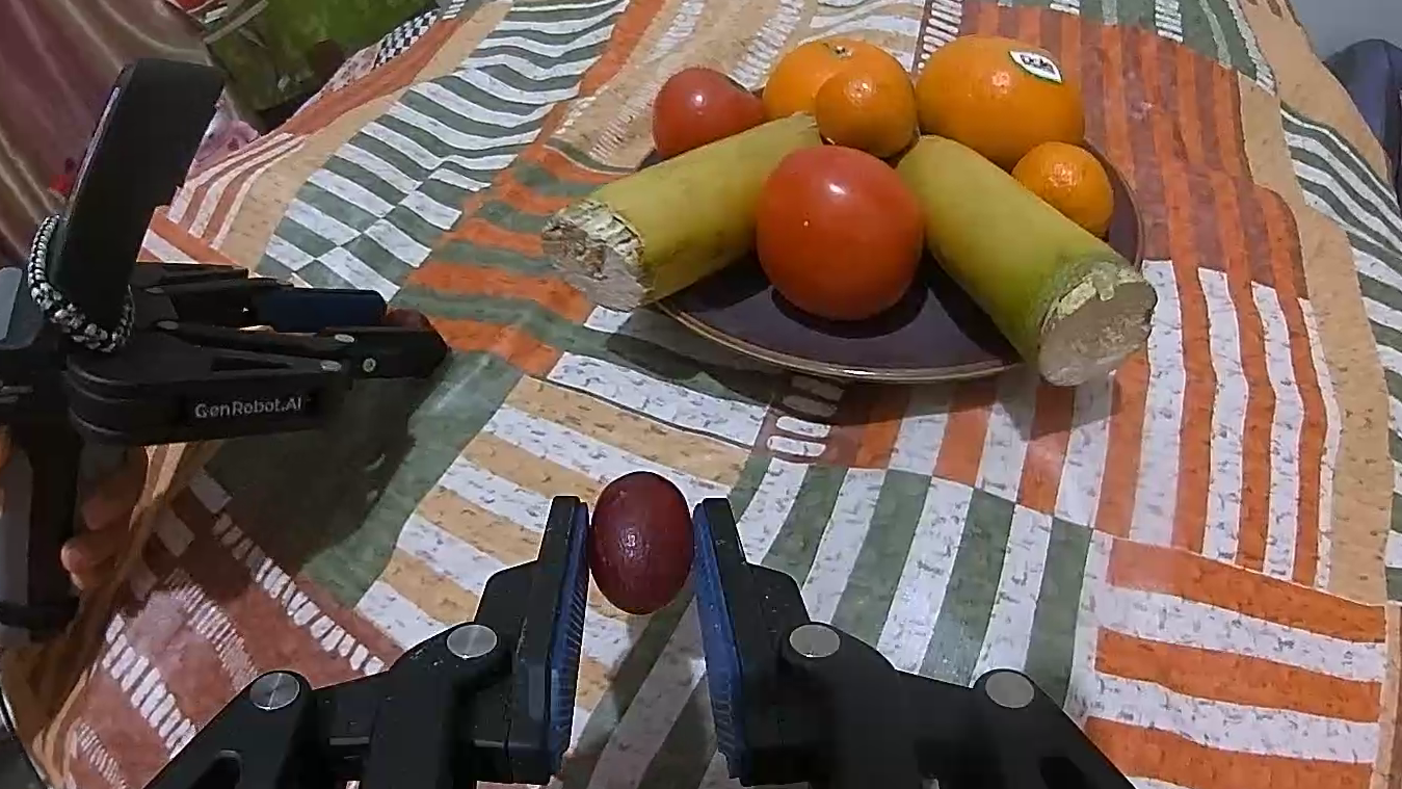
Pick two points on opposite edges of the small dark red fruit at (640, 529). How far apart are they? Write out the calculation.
Actual span ≈ 2.7 cm
Endpoints: (640, 472), (640, 613)
Span in pixels = 613 − 472 = 141 px
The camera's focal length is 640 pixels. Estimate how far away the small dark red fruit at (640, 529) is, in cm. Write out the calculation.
Depth = focal length × actual span ÷ span in pixels = 640 × 2.7 ÷ 141 = 12.3 cm
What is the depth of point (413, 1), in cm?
138.4
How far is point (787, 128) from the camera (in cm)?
20.6
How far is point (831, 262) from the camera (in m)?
0.164
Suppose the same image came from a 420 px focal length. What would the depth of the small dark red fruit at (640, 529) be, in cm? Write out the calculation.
Depth = focal length × actual span ÷ span in pixels = 420 × 2.7 ÷ 141 = 8.0 cm
